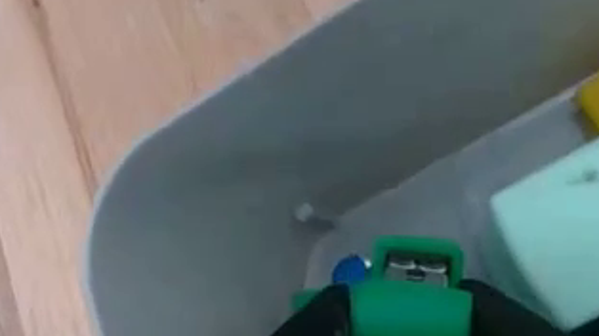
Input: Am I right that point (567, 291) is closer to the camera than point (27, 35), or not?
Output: Yes.
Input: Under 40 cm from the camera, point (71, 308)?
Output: Yes.
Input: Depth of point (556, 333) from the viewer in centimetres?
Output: 7.8
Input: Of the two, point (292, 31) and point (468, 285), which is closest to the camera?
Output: point (468, 285)
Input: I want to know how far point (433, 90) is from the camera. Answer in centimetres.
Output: 13.2
